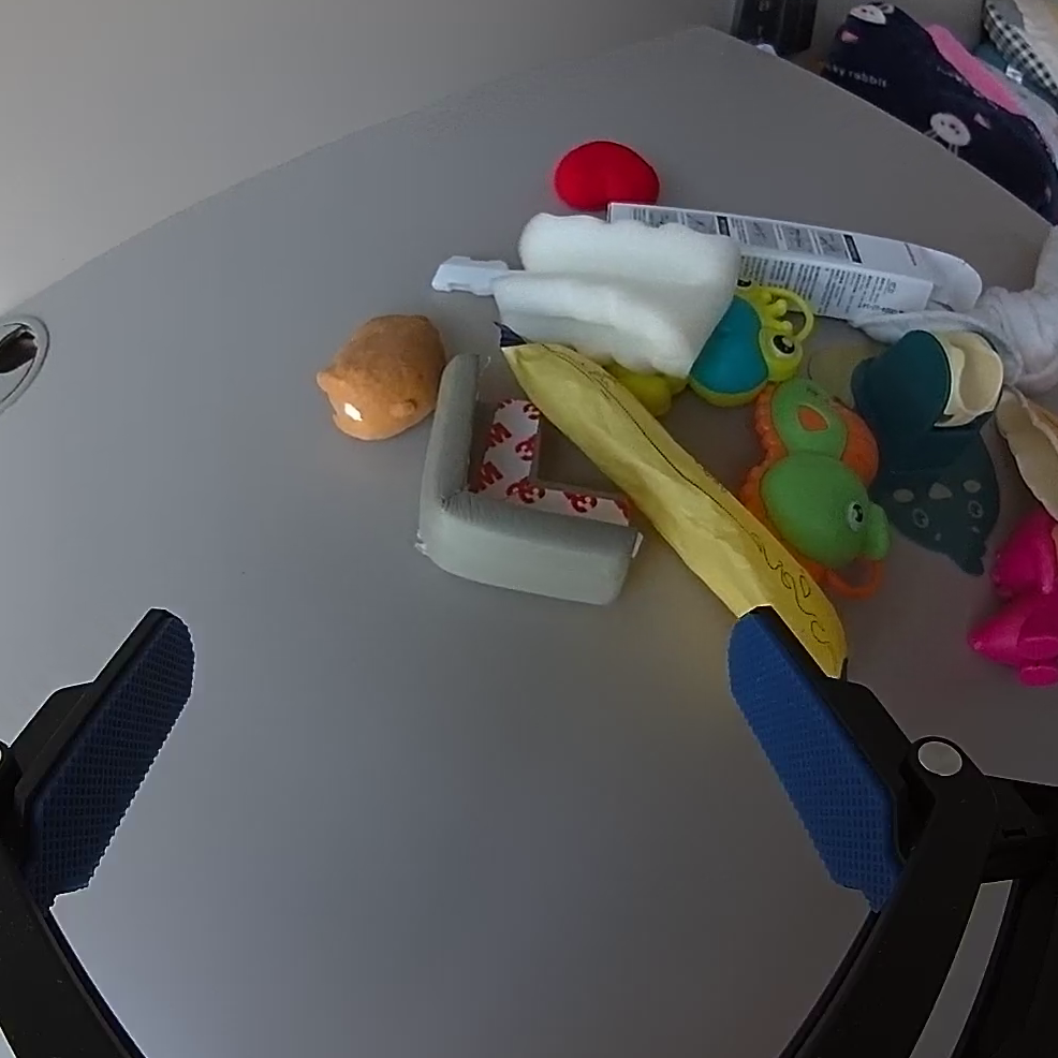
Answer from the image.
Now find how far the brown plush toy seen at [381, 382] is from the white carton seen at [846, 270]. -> 184 mm
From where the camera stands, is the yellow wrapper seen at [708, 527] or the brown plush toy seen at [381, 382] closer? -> the yellow wrapper
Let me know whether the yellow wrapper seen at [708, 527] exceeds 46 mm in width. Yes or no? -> no
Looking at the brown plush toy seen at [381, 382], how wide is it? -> 40 mm
